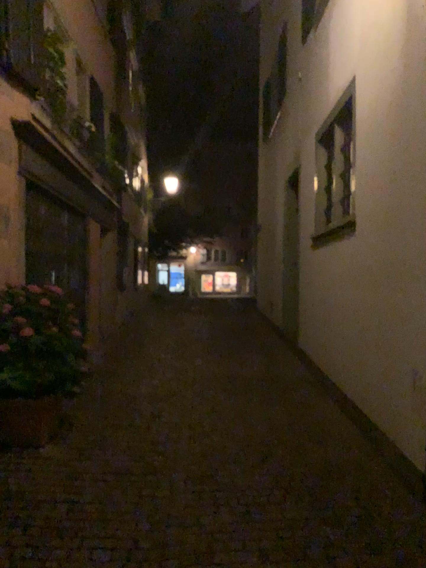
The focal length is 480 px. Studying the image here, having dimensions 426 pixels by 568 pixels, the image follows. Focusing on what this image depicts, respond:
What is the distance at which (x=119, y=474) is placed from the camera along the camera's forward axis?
3.35 metres

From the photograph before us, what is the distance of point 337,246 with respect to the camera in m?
4.98

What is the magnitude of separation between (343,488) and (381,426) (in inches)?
28.6

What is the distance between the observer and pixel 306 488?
3.11 meters

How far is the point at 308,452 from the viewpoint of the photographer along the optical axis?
12.0 ft

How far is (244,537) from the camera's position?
263cm

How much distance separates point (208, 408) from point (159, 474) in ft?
4.79

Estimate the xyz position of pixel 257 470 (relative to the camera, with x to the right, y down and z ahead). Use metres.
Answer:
(0.32, 1.37, 3.40)

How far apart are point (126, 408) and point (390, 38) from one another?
12.9ft

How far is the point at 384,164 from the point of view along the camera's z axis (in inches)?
142

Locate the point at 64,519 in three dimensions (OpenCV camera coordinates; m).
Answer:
(-0.86, 1.41, 2.79)

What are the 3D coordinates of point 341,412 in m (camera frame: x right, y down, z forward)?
(1.21, 1.26, 4.46)

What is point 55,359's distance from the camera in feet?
12.9

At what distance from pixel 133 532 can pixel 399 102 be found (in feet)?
10.6

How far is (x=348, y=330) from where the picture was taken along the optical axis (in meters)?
4.52

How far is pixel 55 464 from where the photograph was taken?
11.4 ft

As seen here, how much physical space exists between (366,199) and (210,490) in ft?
8.46
